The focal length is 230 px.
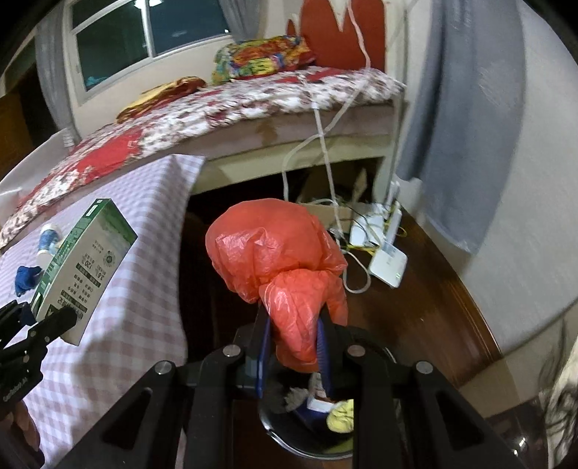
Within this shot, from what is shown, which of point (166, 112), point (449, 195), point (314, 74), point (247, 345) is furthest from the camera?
point (314, 74)

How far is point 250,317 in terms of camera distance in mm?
630

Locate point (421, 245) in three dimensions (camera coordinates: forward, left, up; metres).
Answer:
(0.735, -0.484, -0.035)

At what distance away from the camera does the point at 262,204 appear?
12.7 cm

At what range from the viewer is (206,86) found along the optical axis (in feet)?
3.54

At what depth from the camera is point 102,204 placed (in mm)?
150

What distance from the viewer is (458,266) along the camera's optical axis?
56.9 centimetres

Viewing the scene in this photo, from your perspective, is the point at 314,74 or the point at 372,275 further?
the point at 314,74

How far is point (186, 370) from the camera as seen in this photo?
6.5 cm

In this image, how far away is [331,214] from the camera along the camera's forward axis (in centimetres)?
80.2

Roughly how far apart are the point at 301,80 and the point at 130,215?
1.881ft

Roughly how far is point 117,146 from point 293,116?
0.53 metres

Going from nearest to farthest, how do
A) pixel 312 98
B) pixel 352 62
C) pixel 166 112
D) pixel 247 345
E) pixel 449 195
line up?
pixel 247 345 → pixel 449 195 → pixel 312 98 → pixel 166 112 → pixel 352 62

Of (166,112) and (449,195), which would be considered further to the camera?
(166,112)

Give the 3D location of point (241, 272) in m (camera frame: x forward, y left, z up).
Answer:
(0.112, 0.024, -0.019)

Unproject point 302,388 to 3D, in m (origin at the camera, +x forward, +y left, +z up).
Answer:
(0.441, -0.031, -0.357)

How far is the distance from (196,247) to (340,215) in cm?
50.7

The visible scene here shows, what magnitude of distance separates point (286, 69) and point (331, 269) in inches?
51.97

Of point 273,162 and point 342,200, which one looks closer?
point 273,162

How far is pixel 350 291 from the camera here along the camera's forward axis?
676 millimetres

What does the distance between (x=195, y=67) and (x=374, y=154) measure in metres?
1.81

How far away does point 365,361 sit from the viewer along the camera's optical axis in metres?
0.07

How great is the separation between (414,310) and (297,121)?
662 millimetres
